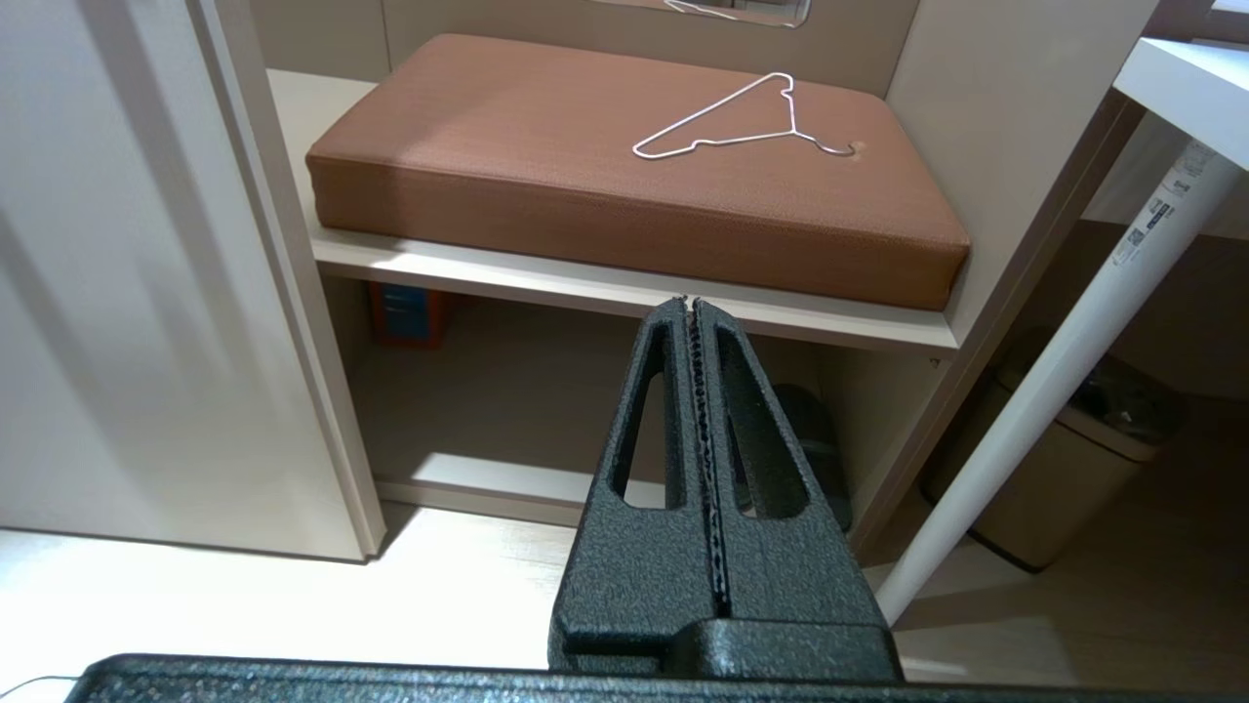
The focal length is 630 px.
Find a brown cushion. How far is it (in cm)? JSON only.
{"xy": [474, 157], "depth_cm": 63.6}
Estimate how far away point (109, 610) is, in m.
0.76
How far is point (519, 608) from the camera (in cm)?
81.5
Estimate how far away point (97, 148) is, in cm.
47.4
